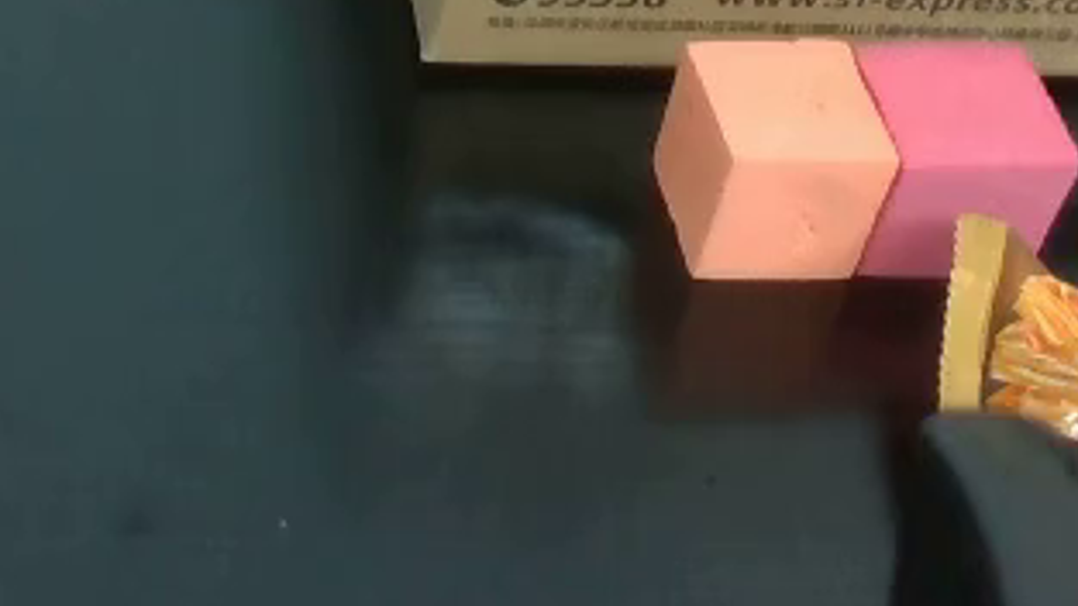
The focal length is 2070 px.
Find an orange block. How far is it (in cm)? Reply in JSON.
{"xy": [780, 160], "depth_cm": 42.0}
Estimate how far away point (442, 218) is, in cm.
44.2
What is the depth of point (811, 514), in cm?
39.3
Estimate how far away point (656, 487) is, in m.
0.39
